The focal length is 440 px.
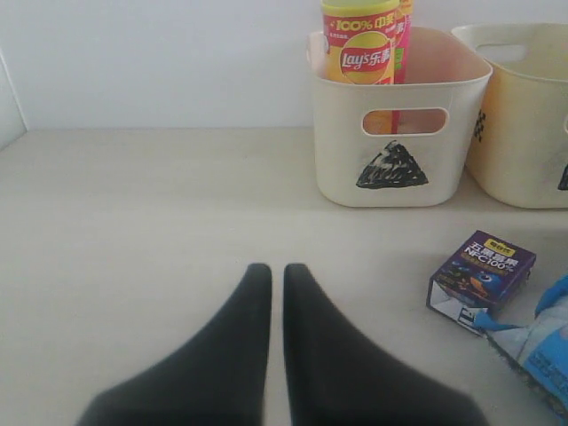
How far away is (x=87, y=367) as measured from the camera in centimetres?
32.5

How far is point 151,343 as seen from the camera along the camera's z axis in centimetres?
34.1

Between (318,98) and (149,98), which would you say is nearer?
(318,98)

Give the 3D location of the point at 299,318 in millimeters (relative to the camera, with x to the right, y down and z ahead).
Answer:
(3, 25, 87)

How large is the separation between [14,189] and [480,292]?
1.776 ft

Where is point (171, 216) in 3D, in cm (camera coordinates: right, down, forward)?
(-12.4, 2.6, 48.9)

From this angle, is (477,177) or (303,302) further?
(477,177)

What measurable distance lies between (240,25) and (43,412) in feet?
1.666

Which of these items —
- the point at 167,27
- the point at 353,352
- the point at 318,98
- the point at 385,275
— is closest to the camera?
the point at 353,352

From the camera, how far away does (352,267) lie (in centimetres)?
40.6

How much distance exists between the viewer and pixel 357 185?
46.6 centimetres

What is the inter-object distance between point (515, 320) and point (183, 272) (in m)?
0.284

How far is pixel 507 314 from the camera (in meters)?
0.350

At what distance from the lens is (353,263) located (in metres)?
0.410

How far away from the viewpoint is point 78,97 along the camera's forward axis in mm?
682

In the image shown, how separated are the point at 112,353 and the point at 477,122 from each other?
430 mm

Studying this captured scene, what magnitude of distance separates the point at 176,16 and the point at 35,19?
200mm

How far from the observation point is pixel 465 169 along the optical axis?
551mm

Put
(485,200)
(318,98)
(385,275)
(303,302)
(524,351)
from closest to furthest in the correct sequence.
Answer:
1. (303,302)
2. (524,351)
3. (385,275)
4. (318,98)
5. (485,200)

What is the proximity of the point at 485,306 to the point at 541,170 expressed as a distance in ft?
0.642

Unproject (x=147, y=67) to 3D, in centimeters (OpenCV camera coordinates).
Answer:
(-20.0, -18.7, 65.2)

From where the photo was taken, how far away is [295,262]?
16.32 inches

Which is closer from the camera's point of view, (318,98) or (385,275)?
(385,275)
